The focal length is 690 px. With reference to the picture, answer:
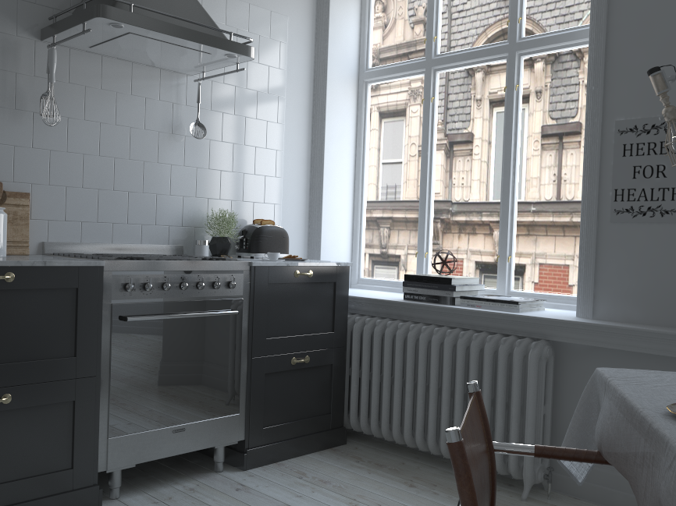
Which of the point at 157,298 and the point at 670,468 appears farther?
the point at 157,298

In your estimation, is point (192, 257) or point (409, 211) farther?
point (409, 211)

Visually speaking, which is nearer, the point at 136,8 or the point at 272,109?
the point at 136,8

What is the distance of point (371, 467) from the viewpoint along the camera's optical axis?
3535 mm

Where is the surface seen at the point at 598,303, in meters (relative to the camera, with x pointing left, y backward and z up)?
(-1.19, -3.20, -0.23)

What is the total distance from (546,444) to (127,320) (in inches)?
78.9

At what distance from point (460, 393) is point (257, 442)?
1.04 metres

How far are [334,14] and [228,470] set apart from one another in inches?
113

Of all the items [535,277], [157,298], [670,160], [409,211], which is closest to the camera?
[670,160]

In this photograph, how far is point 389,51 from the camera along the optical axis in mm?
4535

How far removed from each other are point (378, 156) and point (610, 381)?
3104 mm

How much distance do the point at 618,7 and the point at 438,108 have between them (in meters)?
1.30

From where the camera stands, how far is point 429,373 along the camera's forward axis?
364 cm

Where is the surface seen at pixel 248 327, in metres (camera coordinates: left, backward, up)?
(0.44, -3.40, -0.37)

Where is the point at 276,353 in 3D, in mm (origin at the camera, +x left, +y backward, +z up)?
(313, -3525, -515)

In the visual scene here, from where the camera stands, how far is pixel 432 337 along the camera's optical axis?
3.55m

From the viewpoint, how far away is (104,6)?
284cm

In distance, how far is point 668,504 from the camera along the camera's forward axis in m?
1.10

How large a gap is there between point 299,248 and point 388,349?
3.41 ft

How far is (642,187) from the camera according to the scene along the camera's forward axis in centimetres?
307

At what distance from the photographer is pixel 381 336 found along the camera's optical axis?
3807 millimetres

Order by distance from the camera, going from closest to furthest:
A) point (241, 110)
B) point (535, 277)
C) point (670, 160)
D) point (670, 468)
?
1. point (670, 468)
2. point (670, 160)
3. point (535, 277)
4. point (241, 110)

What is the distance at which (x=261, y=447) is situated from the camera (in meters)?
3.46
